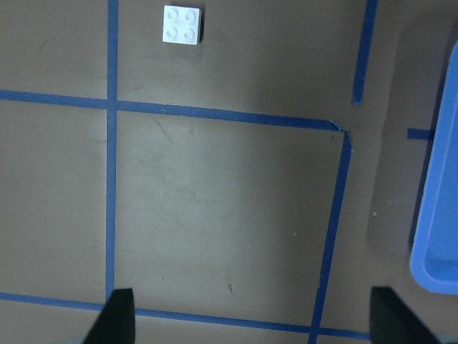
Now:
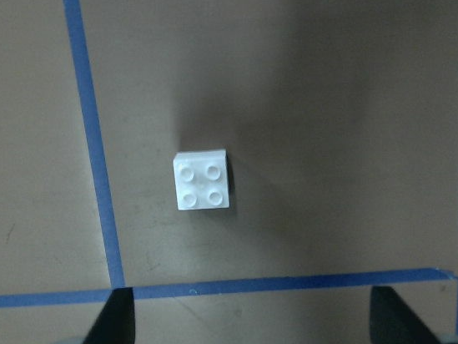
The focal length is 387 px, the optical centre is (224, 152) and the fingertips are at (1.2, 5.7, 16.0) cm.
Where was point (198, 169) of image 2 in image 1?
[180, 14]
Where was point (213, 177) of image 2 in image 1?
[189, 21]
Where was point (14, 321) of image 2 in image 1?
[34, 113]
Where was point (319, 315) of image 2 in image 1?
[248, 143]
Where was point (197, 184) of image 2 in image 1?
[177, 24]
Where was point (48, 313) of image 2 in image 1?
[59, 111]
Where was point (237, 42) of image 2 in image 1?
out of view
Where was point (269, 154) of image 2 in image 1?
[228, 17]
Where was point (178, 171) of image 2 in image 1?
[166, 13]
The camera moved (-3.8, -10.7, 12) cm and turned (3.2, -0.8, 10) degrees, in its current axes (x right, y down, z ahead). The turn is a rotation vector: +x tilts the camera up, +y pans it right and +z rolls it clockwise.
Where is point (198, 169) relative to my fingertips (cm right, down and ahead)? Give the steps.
Same point in image 1: (180, 14)
Lens distortion: small
With the camera's turn undone = (180, 14) rotated by (-3.2, 0.8, -10) degrees = (165, 47)
Shift in y = 47 − 169 = -122 px
Pixels from centre = 47 − 152 = -105 px
Depth = (focal length × move down − pixels from centre × move ahead) / shift = (387 × (-10.7) − (-105) × 12) / (-122) = (-4140.9 − (-1260)) / (-122) = -2880.9 / (-122) = 23.6 cm
Right of the camera = (x − centre x) × depth / focal length = (198 − 224) × 23.6 / 387 = -1.6 cm
Down from the camera = (y − centre y) × depth / focal length = (169 − 152) × 23.6 / 387 = 1.0 cm
From the fingertips = (right, down, depth) − fingertips = (-1.6, 1.0, 23.6) − (1.2, 5.7, 16.0) = (-2.8, -4.7, 7.6) cm
Is that point where the fingertips would close? no
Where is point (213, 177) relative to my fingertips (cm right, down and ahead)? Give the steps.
Same point in image 1: (189, 21)
Lens distortion: small
With the camera's turn undone = (189, 21) rotated by (-3.2, 0.8, -10) degrees = (175, 52)
Shift in y = 52 − 177 = -125 px
Pixels from centre = 52 − 152 = -100 px
Depth = (focal length × move down − pixels from centre × move ahead) / shift = (387 × (-10.7) − (-100) × 12) / (-125) = (-4140.9 − (-1200)) / (-125) = -2940.9 / (-125) = 23.5 cm
Right of the camera = (x − centre x) × depth / focal length = (213 − 224) × 23.5 / 387 = -0.7 cm
Down from the camera = (y − centre y) × depth / focal length = (177 − 152) × 23.5 / 387 = 1.5 cm
From the fingertips = (right, down, depth) − fingertips = (-0.7, 1.5, 23.5) − (1.2, 5.7, 16.0) = (-1.9, -4.2, 7.5) cm
Is that point where the fingertips would close? no
